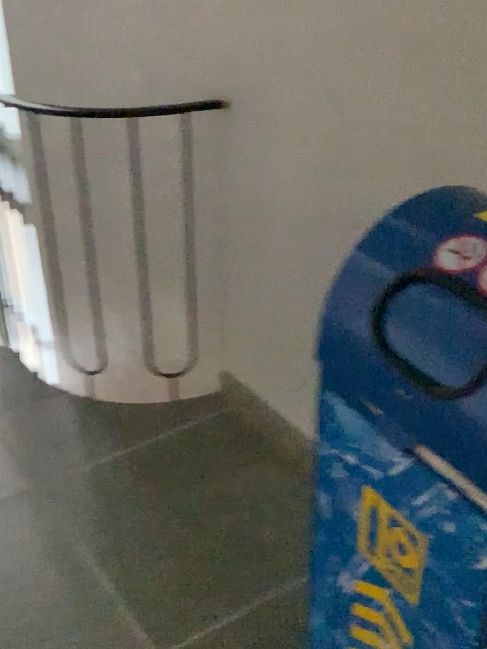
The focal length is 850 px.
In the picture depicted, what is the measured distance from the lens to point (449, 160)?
1651mm

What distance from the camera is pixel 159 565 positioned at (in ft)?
6.76

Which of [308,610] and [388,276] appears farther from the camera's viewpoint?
[308,610]

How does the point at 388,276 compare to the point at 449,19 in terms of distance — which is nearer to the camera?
the point at 388,276

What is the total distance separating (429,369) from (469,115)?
28.9 inches

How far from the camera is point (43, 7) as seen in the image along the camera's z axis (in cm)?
301

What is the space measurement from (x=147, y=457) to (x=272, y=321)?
526mm

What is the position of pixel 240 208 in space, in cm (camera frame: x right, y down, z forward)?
(-1, -32, 235)

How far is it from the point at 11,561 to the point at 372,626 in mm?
1107

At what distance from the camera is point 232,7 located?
214 centimetres

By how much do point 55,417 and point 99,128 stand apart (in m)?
1.10

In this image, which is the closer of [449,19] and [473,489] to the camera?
[473,489]

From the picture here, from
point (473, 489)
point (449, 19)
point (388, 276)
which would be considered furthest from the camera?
point (449, 19)

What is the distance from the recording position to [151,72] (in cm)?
257

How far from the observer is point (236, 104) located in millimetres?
2252

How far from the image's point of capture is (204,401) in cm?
265

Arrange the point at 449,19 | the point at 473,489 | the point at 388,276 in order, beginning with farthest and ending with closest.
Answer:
the point at 449,19
the point at 388,276
the point at 473,489

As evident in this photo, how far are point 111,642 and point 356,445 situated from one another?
0.98 m

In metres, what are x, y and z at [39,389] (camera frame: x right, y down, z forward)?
(-0.66, 0.21, 2.73)

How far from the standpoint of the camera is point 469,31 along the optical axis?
1.53 metres

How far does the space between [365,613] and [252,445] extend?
3.88 ft

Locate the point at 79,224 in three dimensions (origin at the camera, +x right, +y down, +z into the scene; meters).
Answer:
(-0.67, -0.41, 3.49)

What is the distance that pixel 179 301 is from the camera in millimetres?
2901
